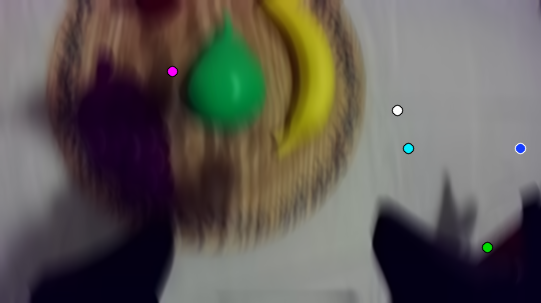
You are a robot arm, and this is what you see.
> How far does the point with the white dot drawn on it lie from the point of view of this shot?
Somewhere near 380 millimeters.
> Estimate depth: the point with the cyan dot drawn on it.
It's about 390 millimeters away.
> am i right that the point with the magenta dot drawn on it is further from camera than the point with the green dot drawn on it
No.
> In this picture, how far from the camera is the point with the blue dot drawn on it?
Estimated at 533 millimeters.
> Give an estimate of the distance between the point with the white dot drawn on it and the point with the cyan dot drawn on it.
Best guess: 53 millimeters.
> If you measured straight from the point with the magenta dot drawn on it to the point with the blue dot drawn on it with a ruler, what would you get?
709 millimeters or so.
